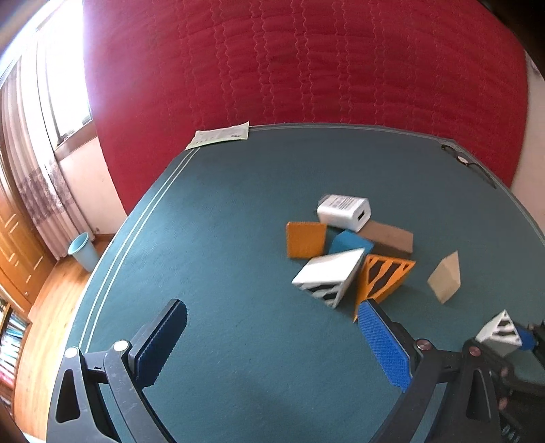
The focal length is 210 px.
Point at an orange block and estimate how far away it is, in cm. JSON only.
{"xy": [305, 237], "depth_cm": 16.4}
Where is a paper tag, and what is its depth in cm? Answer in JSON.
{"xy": [235, 133], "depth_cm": 43.8}
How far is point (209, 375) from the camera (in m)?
0.116
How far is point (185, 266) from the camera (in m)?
0.186
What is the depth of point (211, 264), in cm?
18.6
